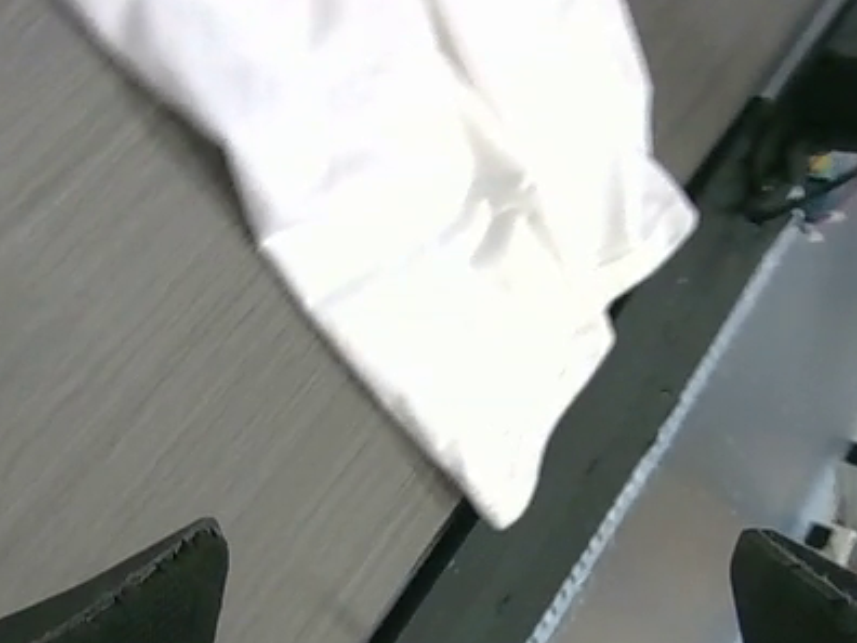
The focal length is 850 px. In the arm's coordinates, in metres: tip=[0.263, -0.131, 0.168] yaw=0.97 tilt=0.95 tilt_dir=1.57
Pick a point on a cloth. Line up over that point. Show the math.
Cloth: pixel (418, 85)
Where the gripper would land: (71, 359)
Gap right in the picture ≈ 0.134 m
Gap up in the picture ≈ 0.073 m
Picture right, in the arm's axes = (cos(yaw), sin(yaw)) = (cos(0.97), sin(0.97)) = (0.565, 0.825)
Picture up, in the arm's axes = (-sin(yaw), cos(yaw)) = (-0.825, 0.565)
Move = gap right * picture right + gap up * picture up = 0.134 * (0.565, 0.825) + 0.073 * (-0.825, 0.565) = (0.015, 0.152) m
Goal = tip + move = (0.263, -0.131) + (0.015, 0.152) = (0.278, 0.021) m
Distance to move = sqrt(0.015^2 + 0.152^2) = 0.153 m
Lined up to begin with (within 0.02 m)? 0.153 >= 0.02, so no
